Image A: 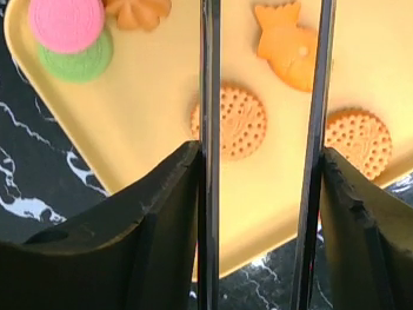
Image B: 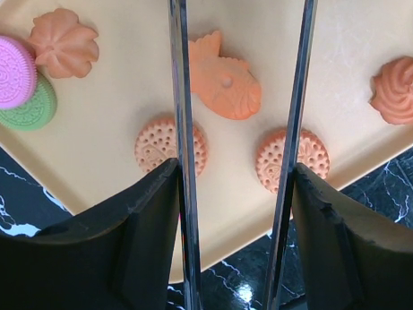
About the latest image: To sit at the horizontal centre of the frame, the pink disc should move right.
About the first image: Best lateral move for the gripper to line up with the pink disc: left.
